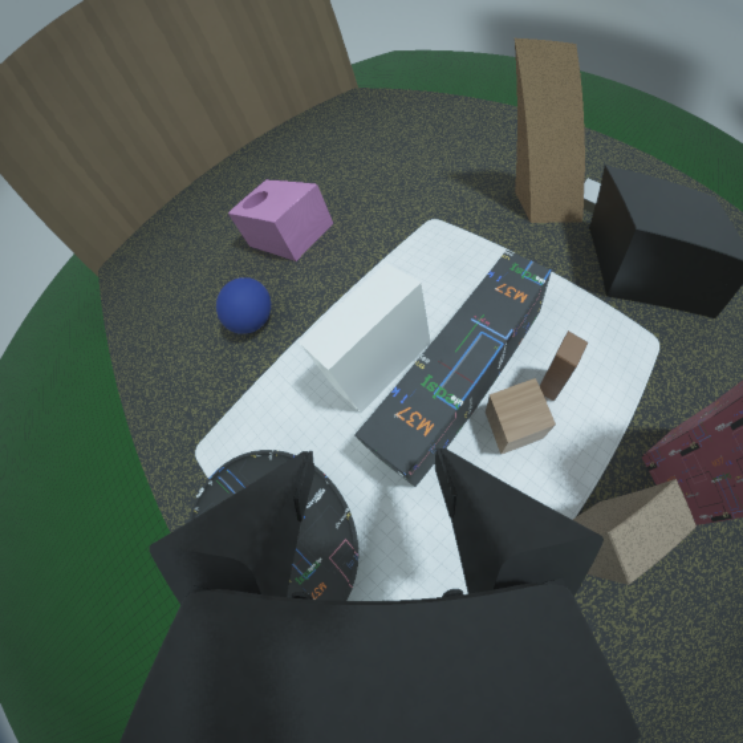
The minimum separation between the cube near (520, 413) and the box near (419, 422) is 7 mm.
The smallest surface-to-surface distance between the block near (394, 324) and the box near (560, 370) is 96 mm.
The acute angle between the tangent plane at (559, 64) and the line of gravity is 18°.
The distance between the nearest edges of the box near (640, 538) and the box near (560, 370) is 84 mm.
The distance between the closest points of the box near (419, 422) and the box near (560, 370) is 31 mm.
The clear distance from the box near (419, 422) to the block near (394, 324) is 24 mm.
